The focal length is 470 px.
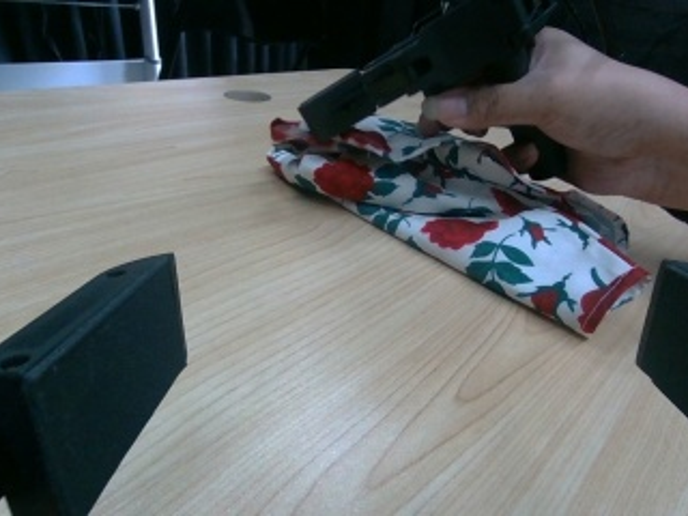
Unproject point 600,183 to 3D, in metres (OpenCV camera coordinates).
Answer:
(0.143, -0.041, 0.252)

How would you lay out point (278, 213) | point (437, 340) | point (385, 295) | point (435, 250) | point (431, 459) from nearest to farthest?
point (431, 459)
point (437, 340)
point (385, 295)
point (435, 250)
point (278, 213)

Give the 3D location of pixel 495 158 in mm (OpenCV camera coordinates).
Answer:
(90, -59, 272)

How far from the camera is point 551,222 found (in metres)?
0.240

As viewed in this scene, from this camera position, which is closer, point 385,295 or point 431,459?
point 431,459

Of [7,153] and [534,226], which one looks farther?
[7,153]

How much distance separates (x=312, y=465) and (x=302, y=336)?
5.9 centimetres

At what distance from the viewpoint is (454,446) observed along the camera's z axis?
0.507ft

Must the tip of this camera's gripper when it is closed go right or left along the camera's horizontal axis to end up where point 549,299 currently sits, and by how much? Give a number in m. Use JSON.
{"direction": "right", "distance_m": 0.080}

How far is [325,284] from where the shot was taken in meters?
0.227

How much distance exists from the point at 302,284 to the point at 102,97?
13.53 inches

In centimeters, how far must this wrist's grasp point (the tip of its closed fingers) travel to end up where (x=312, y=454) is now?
6.9

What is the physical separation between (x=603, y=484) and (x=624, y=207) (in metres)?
0.263

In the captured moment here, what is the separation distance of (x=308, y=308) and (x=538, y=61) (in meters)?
0.172

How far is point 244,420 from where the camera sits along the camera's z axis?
0.156 m

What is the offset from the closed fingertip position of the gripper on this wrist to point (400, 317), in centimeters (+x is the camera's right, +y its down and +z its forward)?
(1.1, 1.9, 9.8)

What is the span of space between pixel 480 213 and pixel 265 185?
14.2 centimetres

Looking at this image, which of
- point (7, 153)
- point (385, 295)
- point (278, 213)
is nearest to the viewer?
point (385, 295)

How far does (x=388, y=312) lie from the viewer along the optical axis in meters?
0.212

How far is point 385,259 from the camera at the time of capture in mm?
251

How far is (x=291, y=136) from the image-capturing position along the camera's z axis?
12.42 inches

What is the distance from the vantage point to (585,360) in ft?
0.645

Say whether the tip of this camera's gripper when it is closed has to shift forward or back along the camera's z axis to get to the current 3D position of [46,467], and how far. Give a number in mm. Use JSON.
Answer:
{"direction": "back", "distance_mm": 60}

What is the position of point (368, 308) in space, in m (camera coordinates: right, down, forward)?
(0.012, 0.023, 0.213)

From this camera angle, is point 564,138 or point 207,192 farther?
point 207,192

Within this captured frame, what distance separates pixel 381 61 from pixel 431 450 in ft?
0.606

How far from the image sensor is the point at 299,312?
20.6cm
